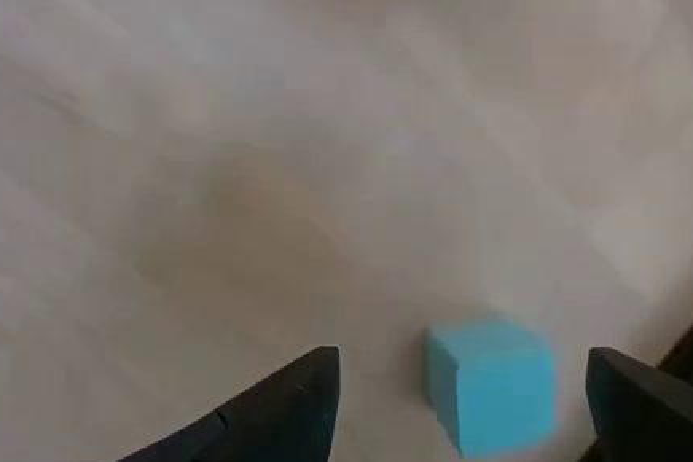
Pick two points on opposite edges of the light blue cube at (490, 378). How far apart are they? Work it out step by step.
Physical size ≈ 4.2 cm
Edges: (485, 321), (498, 454)
Size in the image = √((498 − 485)² + (454 − 321)²) = 134 px
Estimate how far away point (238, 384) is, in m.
0.15
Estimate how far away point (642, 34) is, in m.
0.17
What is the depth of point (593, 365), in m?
0.10
